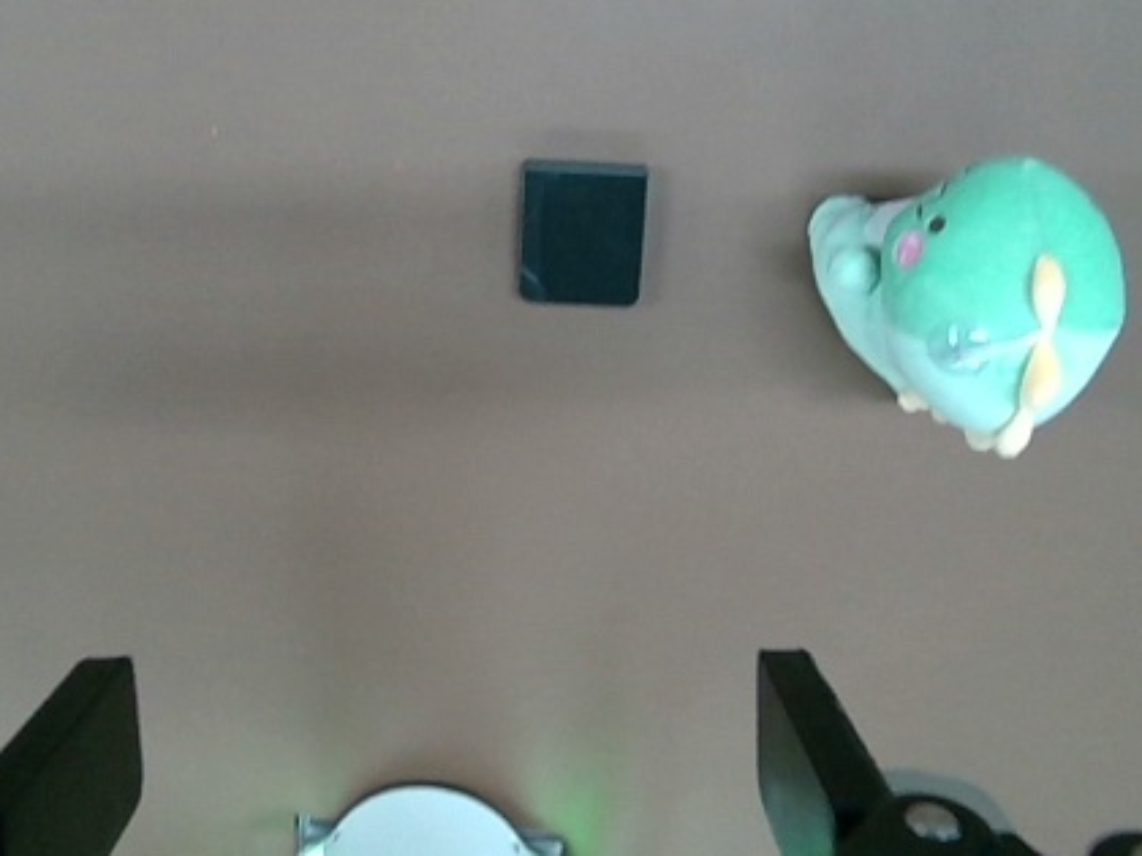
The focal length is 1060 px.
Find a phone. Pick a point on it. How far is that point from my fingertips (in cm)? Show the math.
Where the fingertips would meet: at (448, 672), depth ~ 16.4 cm
Phone: at (580, 232), depth ~ 61.2 cm
Ahead = object depth - fingertip depth = 61.2 - 16.4 = 44.8 cm
Right of the fingertips ~ 4.7 cm
Down from the fingertips ~ -9.3 cm
Straight-line distance = sqrt(ahead**2 + right**2 + down**2) = sqrt(44.8**2 + 4.7**2 + (-9.3)**2) = 46.0 cm
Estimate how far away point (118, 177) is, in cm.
63.3
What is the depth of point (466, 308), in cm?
64.2
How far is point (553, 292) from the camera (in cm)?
62.4
